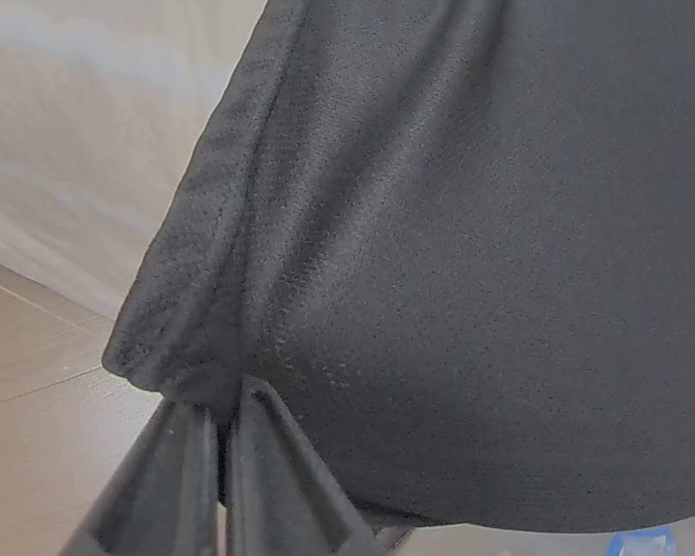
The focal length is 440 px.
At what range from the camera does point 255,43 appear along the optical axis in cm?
13.5

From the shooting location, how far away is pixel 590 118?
159mm

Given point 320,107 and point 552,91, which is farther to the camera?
point 552,91

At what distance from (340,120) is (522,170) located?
6.3cm

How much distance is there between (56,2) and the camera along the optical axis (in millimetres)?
117

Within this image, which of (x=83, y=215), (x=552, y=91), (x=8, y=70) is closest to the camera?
(x=8, y=70)

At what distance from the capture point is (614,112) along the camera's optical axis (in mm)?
164

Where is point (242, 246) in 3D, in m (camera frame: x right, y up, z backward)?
(-0.025, 0.007, -0.106)

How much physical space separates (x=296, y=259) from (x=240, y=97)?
0.049 metres

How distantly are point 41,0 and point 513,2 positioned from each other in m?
0.195

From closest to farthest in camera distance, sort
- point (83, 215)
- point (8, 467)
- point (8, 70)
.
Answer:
point (8, 70)
point (83, 215)
point (8, 467)

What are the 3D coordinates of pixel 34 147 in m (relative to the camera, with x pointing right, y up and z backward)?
(-0.123, 0.048, -0.141)

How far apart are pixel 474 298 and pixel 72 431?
0.494 metres

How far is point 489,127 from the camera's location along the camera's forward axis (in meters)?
0.143

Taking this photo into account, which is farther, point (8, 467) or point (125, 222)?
point (8, 467)

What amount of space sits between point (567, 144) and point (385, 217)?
7.8 cm

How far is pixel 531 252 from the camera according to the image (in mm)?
136

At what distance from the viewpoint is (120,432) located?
465 mm

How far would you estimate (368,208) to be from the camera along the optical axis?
0.406ft

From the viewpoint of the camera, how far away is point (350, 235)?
12.0cm

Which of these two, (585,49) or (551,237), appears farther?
(585,49)

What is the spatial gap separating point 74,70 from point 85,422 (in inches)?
17.96

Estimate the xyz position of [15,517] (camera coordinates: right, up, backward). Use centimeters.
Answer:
(-34.4, -29.9, -40.1)
